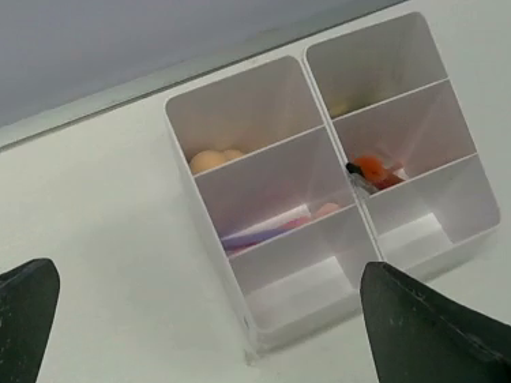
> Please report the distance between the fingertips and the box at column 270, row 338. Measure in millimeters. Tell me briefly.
Around 220 millimetres, I'd say.
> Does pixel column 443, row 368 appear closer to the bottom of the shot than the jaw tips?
Yes.
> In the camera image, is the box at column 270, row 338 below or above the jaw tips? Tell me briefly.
In the camera image, the box at column 270, row 338 is below the jaw tips.
